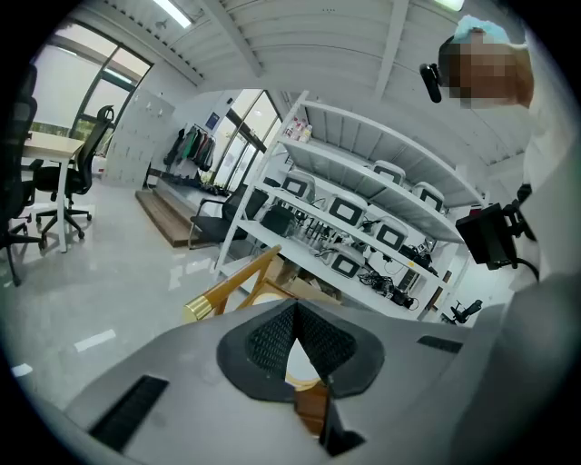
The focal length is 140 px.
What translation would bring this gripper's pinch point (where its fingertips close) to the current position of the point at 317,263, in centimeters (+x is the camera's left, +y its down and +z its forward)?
(-18.3, 21.8, 102.8)

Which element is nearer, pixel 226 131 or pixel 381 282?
pixel 381 282

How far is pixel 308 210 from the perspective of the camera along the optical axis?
0.973m

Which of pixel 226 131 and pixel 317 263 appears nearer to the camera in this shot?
pixel 317 263

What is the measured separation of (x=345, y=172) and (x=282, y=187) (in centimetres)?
57.7

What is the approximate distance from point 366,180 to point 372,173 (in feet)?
0.599

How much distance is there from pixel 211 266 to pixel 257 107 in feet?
18.881

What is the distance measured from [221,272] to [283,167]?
5.371 meters

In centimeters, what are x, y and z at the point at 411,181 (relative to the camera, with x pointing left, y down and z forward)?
(-130.9, -57.0, 121.2)

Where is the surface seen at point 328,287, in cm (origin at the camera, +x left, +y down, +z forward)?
(-31.9, 53.0, 123.7)

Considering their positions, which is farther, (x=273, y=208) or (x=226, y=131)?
(x=226, y=131)

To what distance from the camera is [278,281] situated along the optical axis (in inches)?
45.23

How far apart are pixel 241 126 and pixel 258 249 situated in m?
4.772

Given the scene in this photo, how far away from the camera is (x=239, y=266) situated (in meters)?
1.340

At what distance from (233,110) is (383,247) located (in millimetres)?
5346

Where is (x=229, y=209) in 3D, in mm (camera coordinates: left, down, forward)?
(815, -282, 1603)

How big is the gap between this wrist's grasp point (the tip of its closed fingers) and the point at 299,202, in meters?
0.914

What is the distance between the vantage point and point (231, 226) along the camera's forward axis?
1134 mm

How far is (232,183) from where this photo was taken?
5183mm

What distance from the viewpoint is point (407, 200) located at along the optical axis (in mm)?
877

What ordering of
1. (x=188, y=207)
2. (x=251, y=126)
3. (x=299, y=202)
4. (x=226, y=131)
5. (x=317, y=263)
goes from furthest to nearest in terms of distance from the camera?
(x=251, y=126) > (x=226, y=131) > (x=188, y=207) > (x=317, y=263) > (x=299, y=202)

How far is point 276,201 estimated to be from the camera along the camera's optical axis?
1.658 meters

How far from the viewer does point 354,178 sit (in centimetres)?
111.7

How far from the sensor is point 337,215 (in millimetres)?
1026

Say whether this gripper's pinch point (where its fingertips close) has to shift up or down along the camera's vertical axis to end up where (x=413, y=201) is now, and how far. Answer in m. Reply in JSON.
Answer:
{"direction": "up", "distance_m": 0.272}

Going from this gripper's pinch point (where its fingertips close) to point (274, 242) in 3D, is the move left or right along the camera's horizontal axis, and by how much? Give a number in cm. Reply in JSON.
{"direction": "left", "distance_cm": 17.5}

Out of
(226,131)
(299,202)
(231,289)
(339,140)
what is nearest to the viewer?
(231,289)
